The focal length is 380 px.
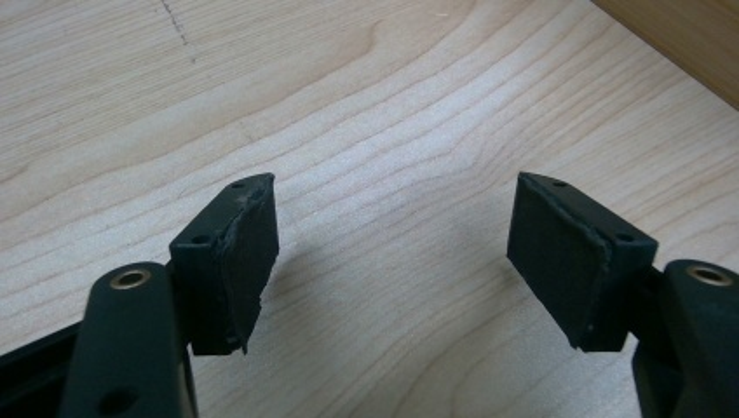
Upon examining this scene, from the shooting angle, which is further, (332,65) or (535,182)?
(332,65)

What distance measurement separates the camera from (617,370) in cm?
9.6

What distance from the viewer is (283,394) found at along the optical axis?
0.094 metres

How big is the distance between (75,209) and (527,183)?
130mm

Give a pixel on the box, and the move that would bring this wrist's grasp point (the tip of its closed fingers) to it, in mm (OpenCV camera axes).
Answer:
(689, 33), offset (102, -64, 20)

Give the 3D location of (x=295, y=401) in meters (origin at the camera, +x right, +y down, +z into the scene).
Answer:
(-0.018, 0.048, 0.093)

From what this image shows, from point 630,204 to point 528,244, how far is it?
2.10 inches

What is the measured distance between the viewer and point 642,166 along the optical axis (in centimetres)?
12.2

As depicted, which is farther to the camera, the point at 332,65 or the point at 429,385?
the point at 332,65

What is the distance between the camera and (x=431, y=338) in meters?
0.099

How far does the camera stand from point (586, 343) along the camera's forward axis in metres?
0.066

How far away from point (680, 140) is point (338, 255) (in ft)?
0.395

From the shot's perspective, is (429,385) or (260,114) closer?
(429,385)

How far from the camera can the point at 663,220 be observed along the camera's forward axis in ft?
0.373

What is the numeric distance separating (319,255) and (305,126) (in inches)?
1.85

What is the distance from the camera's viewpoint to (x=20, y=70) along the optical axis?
14.2cm

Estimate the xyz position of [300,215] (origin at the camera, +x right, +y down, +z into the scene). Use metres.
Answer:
(-0.021, 0.002, 0.115)

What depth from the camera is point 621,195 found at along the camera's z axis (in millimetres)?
118
